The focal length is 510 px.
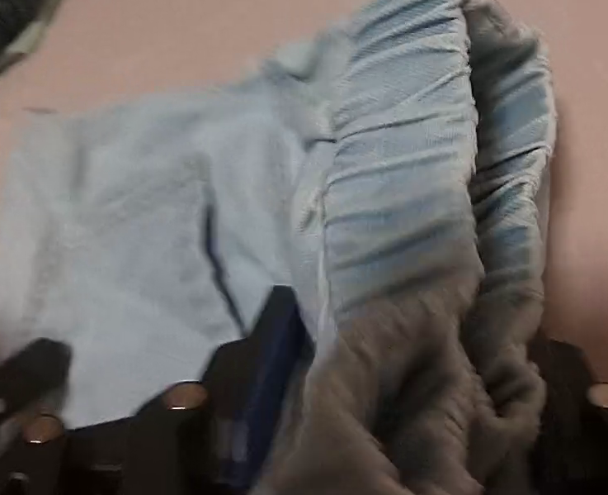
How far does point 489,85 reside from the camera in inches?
4.61

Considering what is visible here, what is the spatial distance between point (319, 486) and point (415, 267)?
0.138 ft

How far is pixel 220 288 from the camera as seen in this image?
0.165 meters

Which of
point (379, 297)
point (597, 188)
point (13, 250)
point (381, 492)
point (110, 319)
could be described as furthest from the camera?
point (13, 250)

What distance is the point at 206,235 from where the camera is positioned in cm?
17.6

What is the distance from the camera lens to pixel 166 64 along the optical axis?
0.251 metres

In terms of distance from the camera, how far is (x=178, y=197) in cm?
19.1

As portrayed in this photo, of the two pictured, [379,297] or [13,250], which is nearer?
[379,297]

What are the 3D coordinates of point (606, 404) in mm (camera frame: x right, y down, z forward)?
(45, 26, 66)

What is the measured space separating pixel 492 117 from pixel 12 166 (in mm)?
305

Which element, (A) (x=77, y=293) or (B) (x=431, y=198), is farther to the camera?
(A) (x=77, y=293)

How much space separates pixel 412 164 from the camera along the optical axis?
9.6 centimetres

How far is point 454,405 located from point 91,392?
0.501 feet

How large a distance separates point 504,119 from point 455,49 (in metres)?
0.027

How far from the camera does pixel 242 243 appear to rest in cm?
16.3

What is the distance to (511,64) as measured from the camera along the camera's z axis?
0.115 metres

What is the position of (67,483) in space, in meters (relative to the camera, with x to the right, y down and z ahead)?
(-0.038, 0.037, 0.066)

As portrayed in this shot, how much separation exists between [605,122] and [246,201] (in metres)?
0.114

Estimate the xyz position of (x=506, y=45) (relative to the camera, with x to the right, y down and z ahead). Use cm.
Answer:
(5.0, -5.0, 11.1)

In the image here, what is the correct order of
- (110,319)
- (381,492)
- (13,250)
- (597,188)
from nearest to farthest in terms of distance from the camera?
(381,492) → (597,188) → (110,319) → (13,250)

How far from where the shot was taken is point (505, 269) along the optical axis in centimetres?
10.2

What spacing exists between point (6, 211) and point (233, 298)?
21.5 centimetres

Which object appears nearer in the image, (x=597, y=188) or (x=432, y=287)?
(x=432, y=287)
